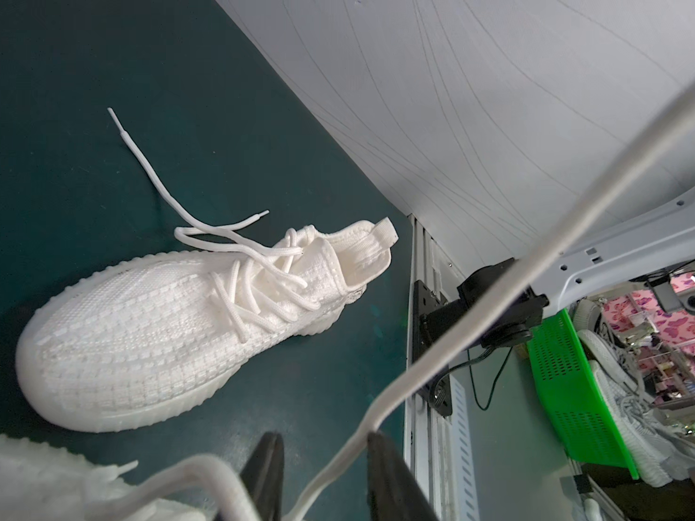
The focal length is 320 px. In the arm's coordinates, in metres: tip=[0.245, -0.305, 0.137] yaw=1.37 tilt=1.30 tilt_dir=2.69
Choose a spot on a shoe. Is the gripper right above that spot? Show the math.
Shoe: at (132, 346)
Spot straight below the gripper: (162, 506)
Error right in the picture ≈ -0.048 m
Error up in the picture ≈ 0.056 m
Picture right, in the arm's axes = (cos(yaw), sin(yaw)) = (cos(1.37), sin(1.37)) = (0.199, 0.980)
Picture up, in the arm's axes = (-sin(yaw), cos(yaw)) = (-0.980, 0.199)
Move = error right × picture right + error up × picture up = -0.048 × (0.199, 0.980) + 0.056 × (-0.980, 0.199) = (-0.064, -0.036) m
Target = tip + move = (0.245, -0.305) + (-0.064, -0.036) = (0.181, -0.341) m
Distance to move = √((-0.064)² + (-0.036)²) = 0.073 m
Lined up (within 0.02 m)? 0.073 ≥ 0.02, so no
